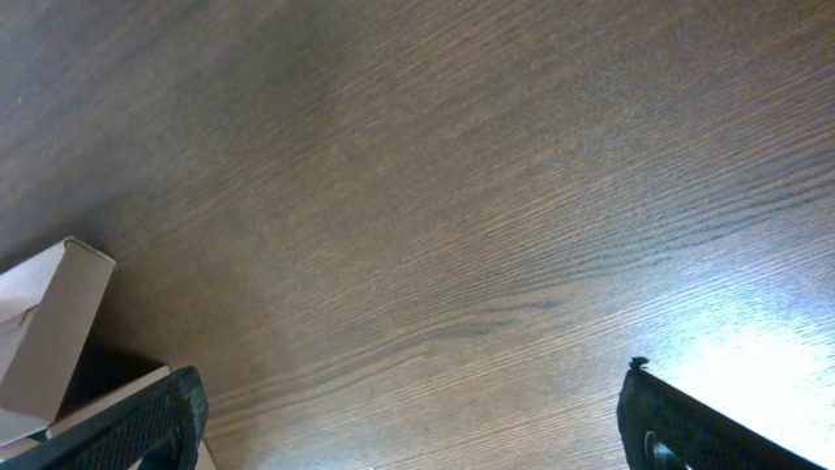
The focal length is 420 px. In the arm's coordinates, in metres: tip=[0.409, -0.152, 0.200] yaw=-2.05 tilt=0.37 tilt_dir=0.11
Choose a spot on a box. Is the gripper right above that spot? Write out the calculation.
Box: pixel (54, 286)
Spot straight below the gripper: (477, 248)
Offset right in the image ≈ -0.304 m
Offset up in the image ≈ -0.033 m
Image right, in the arm's axes = (cos(yaw), sin(yaw)) = (cos(-2.05), sin(-2.05)) = (-0.461, -0.887)
Image up, in the arm's axes = (-sin(yaw), cos(yaw)) = (0.887, -0.461)
Move = offset right × image right + offset up × image up = -0.304 × (-0.461, -0.887) + (-0.033) × (0.887, -0.461) = (0.111, 0.285) m
Target = tip + move = (0.409, -0.152) + (0.111, 0.285) = (0.520, 0.133) m
Length of the move = √(0.111² + 0.285²) = 0.306 m
Lined up (within 0.02 m)? 0.306 ≥ 0.02, so no
